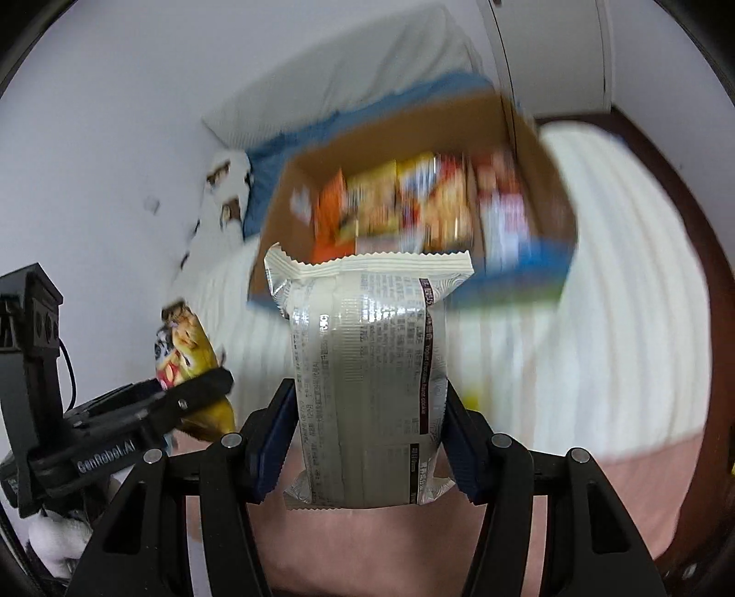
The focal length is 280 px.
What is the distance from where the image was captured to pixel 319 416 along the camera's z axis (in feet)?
0.286

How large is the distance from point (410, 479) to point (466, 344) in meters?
0.230

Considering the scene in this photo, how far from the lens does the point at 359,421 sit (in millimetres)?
87

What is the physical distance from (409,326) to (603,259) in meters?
0.312

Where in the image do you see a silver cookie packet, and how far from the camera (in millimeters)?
(368, 368), 86 millimeters

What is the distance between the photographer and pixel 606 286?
236mm

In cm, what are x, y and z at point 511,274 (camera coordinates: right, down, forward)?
(12.6, -3.2, 22.6)

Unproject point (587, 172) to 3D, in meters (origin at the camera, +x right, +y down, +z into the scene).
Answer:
(0.299, -0.189, 0.264)

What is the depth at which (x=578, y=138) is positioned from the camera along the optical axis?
0.911ft

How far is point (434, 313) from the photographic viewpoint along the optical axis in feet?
0.280

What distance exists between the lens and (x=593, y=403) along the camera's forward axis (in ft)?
0.703

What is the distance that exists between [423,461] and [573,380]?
24.0cm

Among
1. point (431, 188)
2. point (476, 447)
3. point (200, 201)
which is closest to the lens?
point (476, 447)

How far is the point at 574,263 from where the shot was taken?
255 millimetres

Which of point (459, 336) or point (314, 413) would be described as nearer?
point (314, 413)

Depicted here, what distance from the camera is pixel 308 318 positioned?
8.5 centimetres

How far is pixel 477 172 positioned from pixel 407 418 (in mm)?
376

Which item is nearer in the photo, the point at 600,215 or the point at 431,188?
the point at 600,215
